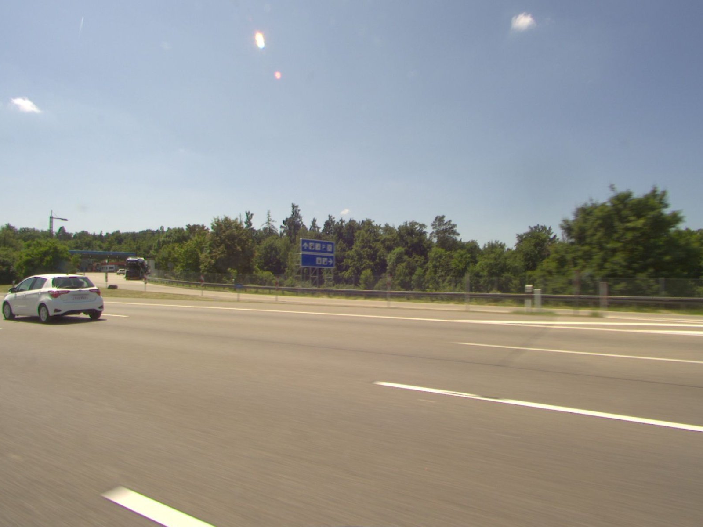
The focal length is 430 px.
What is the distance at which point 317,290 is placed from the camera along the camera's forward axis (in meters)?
37.0

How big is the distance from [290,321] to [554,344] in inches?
295

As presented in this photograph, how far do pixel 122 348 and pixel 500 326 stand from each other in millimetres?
9362

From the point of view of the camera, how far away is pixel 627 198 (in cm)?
2492

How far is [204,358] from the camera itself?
24.8ft

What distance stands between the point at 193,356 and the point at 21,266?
174ft

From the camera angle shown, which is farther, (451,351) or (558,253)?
(558,253)

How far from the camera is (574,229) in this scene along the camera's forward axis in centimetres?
2709

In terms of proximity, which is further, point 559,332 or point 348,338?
point 559,332

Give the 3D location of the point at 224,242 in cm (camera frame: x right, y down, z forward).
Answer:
(-1687, -268, 5701)

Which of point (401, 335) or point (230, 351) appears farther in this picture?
point (401, 335)

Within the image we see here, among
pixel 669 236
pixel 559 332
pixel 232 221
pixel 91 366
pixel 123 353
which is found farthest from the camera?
pixel 232 221

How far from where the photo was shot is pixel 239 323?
42.6 ft

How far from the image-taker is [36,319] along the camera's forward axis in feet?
46.3

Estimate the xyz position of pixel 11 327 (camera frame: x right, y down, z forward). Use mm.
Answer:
(-9565, 1741, 12048)

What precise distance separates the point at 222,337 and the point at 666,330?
11196mm

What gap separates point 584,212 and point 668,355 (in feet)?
72.5

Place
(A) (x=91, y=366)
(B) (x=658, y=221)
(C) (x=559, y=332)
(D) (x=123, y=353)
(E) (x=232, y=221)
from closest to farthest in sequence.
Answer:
(A) (x=91, y=366) < (D) (x=123, y=353) < (C) (x=559, y=332) < (B) (x=658, y=221) < (E) (x=232, y=221)

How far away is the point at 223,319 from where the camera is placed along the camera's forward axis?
45.9 ft

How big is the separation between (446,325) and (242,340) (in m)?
5.63

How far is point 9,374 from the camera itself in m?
6.49

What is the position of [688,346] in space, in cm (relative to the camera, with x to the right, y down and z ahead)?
(676, 161, 866)

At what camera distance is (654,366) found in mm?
6898
